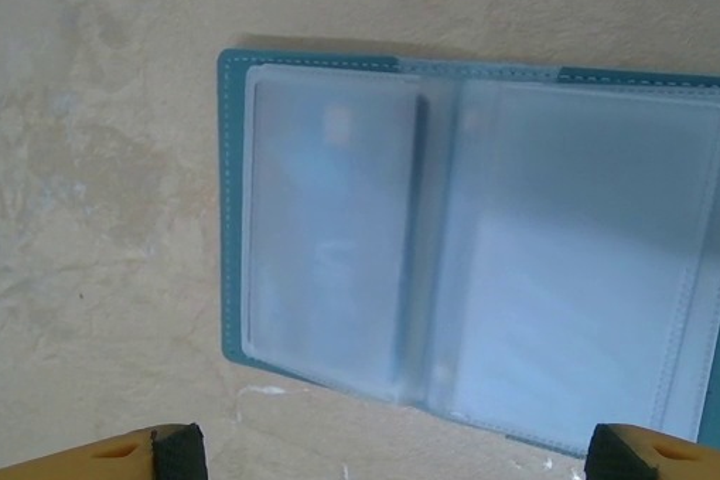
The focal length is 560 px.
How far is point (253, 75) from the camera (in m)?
0.165
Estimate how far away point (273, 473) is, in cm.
20.6
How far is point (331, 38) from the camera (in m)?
0.164
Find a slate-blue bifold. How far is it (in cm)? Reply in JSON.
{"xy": [507, 240], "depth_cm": 14.8}
